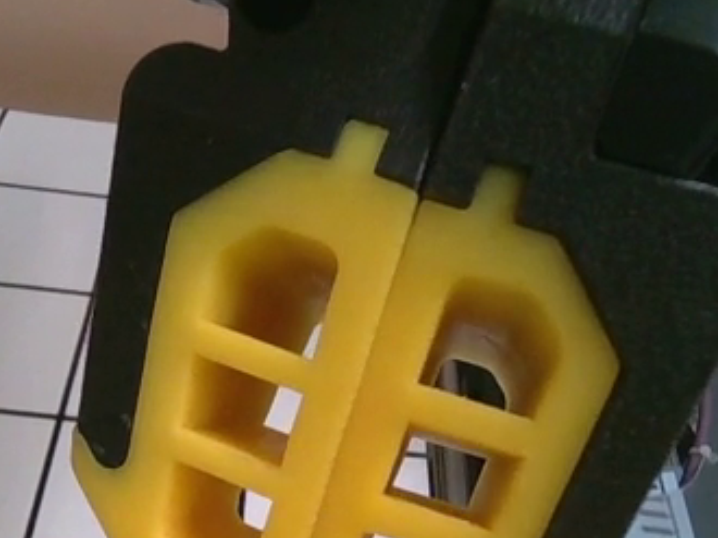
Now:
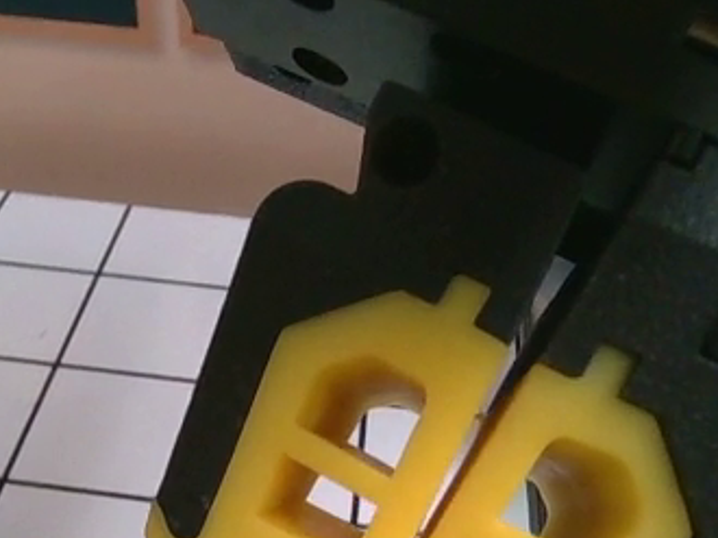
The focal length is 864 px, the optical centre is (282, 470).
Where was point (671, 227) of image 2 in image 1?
moved
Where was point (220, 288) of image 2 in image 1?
[104, 196]
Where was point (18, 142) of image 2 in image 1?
out of view
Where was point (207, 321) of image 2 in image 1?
[91, 230]
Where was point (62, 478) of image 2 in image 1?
out of view
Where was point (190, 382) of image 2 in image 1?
[73, 293]
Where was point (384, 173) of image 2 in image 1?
moved
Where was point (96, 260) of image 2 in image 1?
out of view
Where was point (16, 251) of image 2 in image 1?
out of view
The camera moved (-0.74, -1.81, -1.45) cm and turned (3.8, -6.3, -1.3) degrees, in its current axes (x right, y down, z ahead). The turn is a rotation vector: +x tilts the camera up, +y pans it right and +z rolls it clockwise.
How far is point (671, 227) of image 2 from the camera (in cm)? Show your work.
Match in image 1: it moved, so can't triangulate
Estimated depth ≈ 7.1 cm
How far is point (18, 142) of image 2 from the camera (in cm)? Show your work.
Match in image 1: out of view, so can't triangulate
Estimated depth ≈ 72.2 cm
